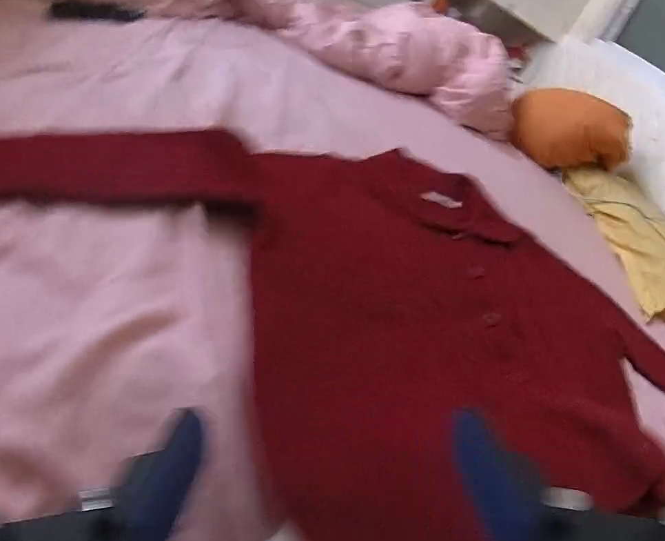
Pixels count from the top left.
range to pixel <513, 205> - 0.759m.
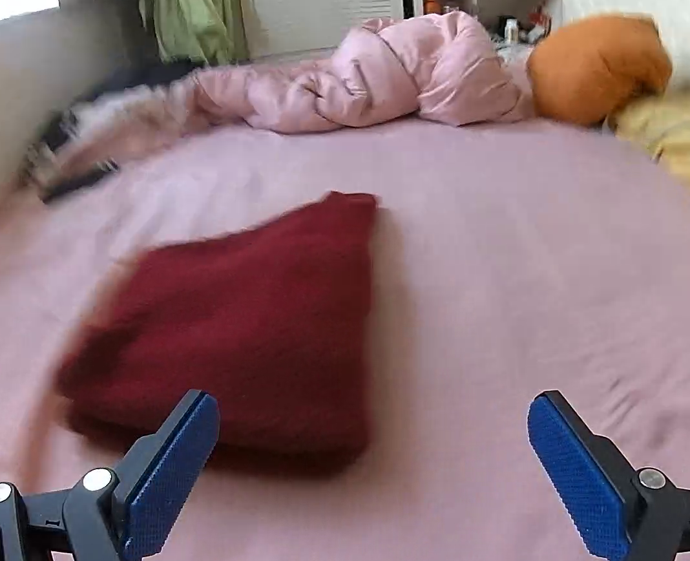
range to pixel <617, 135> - 0.681m.
